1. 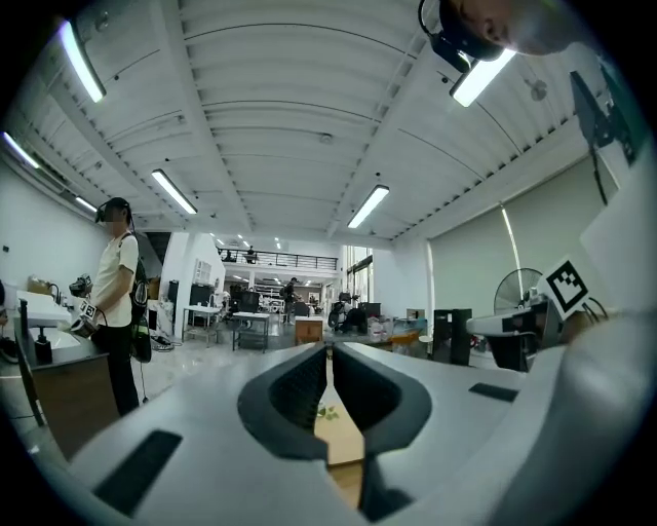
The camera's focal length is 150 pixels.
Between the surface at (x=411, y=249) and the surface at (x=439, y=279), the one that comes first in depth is the surface at (x=439, y=279).
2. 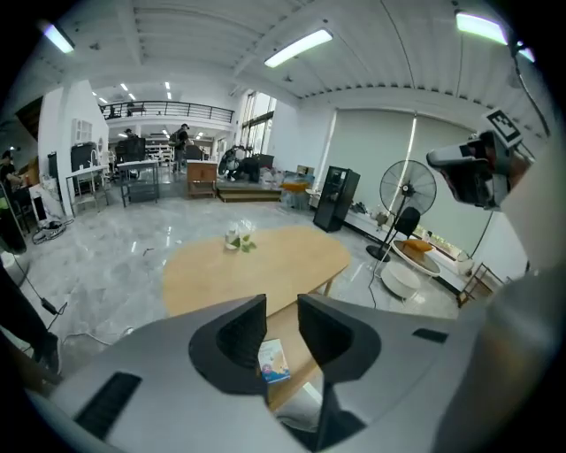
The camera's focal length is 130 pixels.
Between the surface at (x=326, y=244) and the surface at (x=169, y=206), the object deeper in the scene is the surface at (x=169, y=206).
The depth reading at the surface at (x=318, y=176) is 3.1 m.
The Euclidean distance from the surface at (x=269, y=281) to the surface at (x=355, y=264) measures 1.4 m.
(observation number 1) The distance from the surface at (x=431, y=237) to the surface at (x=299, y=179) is 3.0 m.
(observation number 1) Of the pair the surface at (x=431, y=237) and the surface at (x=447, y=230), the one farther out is the surface at (x=431, y=237).
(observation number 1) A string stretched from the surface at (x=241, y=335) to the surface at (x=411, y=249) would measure 4.6 m.
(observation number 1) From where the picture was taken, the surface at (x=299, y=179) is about 2.2 m away.
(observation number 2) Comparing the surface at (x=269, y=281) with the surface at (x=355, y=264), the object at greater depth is the surface at (x=355, y=264).
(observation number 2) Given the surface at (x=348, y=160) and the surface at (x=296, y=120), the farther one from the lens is the surface at (x=296, y=120).
